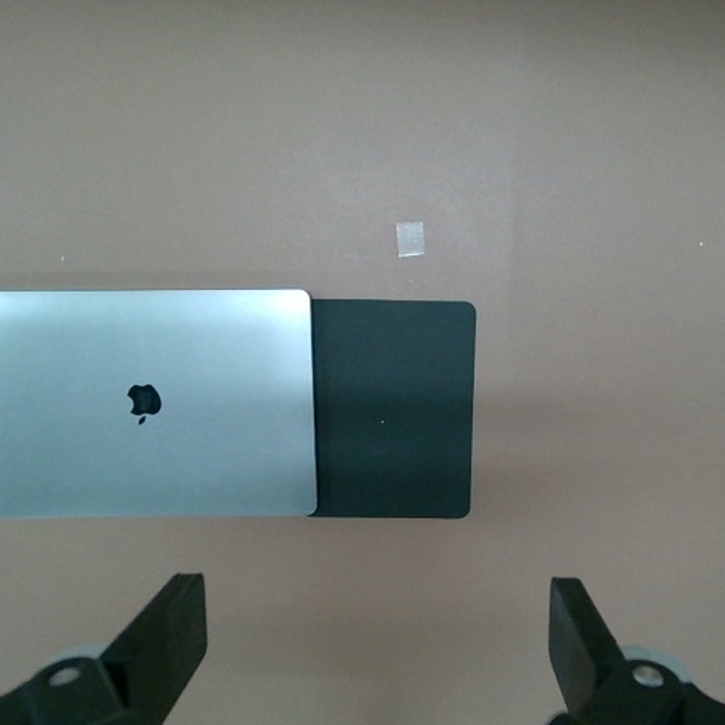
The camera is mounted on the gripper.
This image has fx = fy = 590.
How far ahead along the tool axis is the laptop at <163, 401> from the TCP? It's 14.4 inches.
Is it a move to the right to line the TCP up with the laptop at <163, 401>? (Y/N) N.
